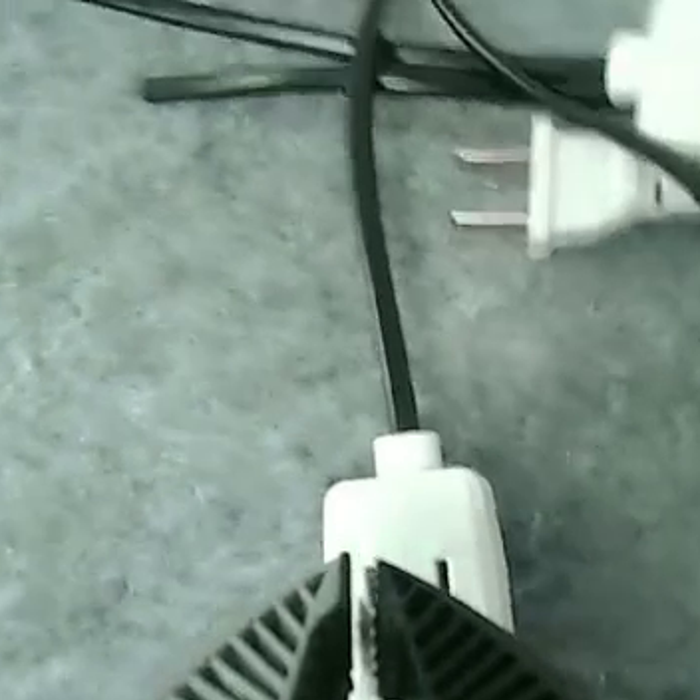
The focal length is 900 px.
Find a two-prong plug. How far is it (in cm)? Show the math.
Pixel: (591, 189)
Edge pixels: (554, 122), (584, 244)
Size in the image = √((584 − 554)² + (244 − 122)²) = 126 px
Real size ≈ 2.8 cm
Distance = focal length × real size / size in the image = 900 × 2.8 / 126 = 20.0 cm
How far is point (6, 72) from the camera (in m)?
0.241
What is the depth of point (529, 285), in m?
0.195
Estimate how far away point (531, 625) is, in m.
0.174
